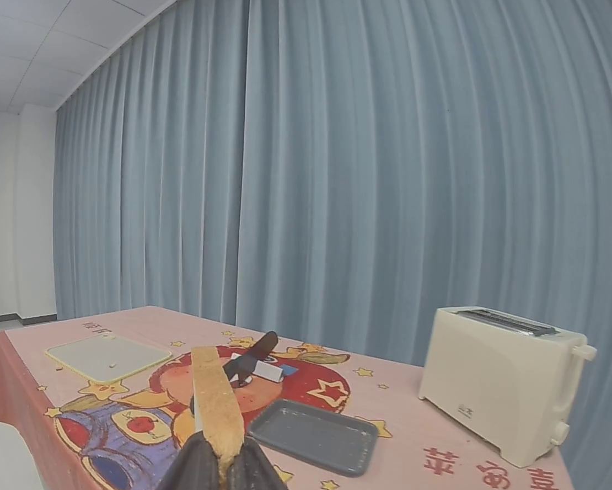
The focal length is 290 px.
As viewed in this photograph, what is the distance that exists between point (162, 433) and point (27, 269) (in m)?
3.787

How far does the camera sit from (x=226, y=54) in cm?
150.4

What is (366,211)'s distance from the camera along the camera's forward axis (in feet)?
3.827

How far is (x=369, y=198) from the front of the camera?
1.160 meters

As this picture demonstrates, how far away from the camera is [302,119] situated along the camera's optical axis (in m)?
1.331

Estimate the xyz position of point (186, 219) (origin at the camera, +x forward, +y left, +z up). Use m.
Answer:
(1.591, 0.690, 0.166)

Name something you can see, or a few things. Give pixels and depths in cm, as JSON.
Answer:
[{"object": "bread", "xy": [215, 417], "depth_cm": 8.1}]

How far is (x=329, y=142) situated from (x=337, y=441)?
1.138 m

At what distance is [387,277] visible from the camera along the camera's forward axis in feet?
3.716

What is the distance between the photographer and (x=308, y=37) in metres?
1.305

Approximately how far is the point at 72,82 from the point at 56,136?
0.813m

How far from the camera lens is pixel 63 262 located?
2.494 metres

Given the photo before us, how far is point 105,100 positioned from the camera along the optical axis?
212.1 cm

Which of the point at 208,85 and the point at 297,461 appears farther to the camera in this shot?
the point at 208,85

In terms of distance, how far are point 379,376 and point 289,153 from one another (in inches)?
41.54

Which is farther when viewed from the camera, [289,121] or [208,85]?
[208,85]

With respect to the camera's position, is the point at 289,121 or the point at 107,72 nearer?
the point at 289,121

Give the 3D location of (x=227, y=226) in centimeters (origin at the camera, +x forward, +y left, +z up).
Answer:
(142.1, 38.8, 9.9)
